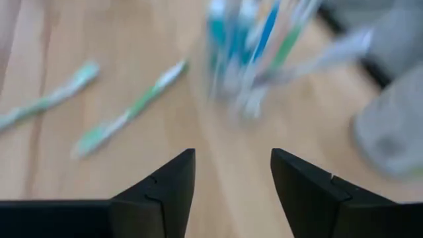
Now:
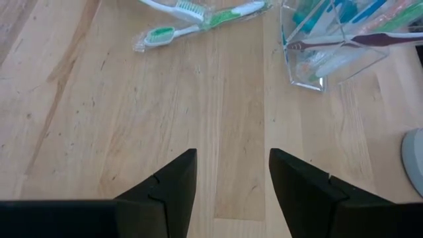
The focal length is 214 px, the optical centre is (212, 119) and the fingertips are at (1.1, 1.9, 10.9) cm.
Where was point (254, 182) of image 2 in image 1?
[229, 227]
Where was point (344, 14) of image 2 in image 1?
[243, 57]
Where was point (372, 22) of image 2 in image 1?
[265, 59]
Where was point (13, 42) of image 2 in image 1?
out of view
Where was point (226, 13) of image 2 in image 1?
[147, 93]
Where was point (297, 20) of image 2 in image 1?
[214, 63]
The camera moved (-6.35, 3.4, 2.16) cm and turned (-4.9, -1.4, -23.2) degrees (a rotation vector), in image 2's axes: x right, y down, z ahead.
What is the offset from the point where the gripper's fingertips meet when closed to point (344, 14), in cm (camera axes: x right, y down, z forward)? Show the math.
Match in image 1: (243, 57)
Lens distortion: small
Corrected for the turn = (243, 57) rotated by (4.9, 1.4, 23.2) degrees = (275, 56)
Parallax in x = 275 - 344 = -69 px
Pixels from centre = 275 - 212 = 63 px
Depth = (focal length * move right - pixels from centre * move ahead) / parallax = (214 * (-6.35) - 63 * 2.16) / (-69) = (-1358.9 - 136.08) / (-69) = -1494.98 / (-69) = 21.7 cm
Right of the camera ≈ 13.5 cm
Down from the camera ≈ -10.9 cm
Offset = (right, down, depth) - fingertips = (13.5, -10.9, 21.7) - (1.1, 1.9, 10.9) = (12.4, -12.8, 10.8) cm
Between the fingers? no
